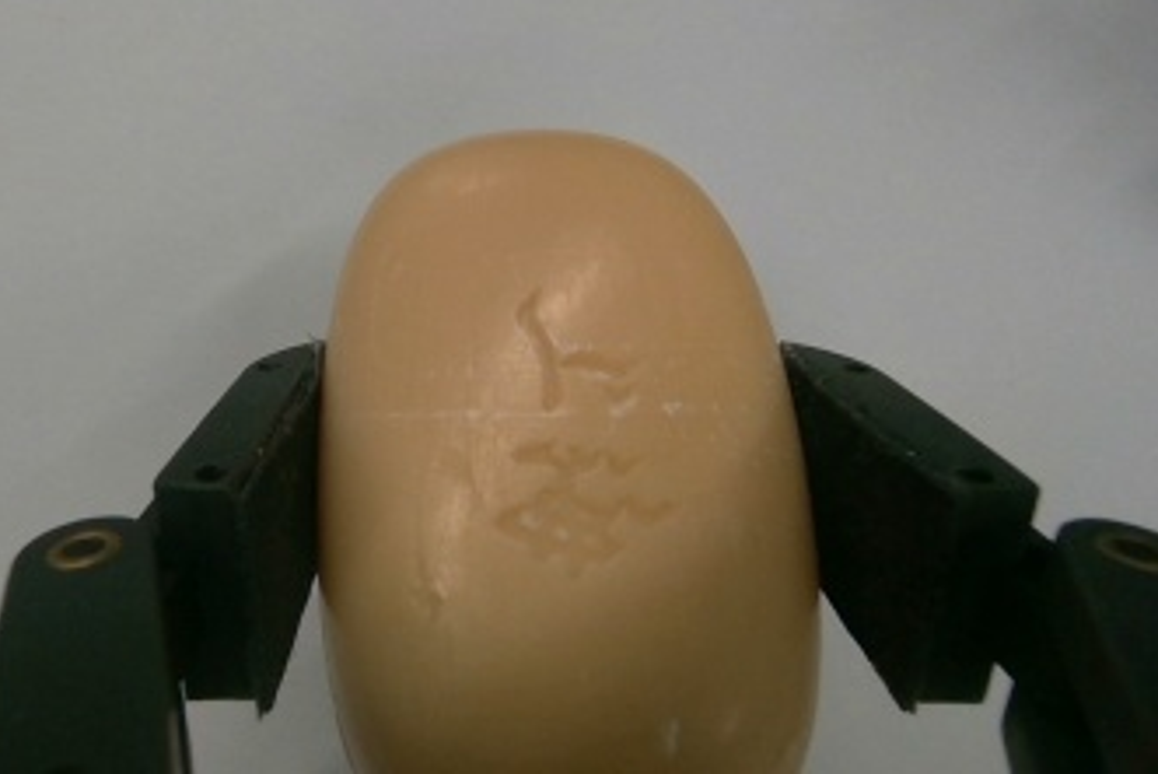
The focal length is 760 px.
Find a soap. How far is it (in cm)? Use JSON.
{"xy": [568, 565], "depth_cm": 7.3}
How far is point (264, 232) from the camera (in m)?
0.17
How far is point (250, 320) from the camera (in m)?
0.17
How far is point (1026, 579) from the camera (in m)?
0.07
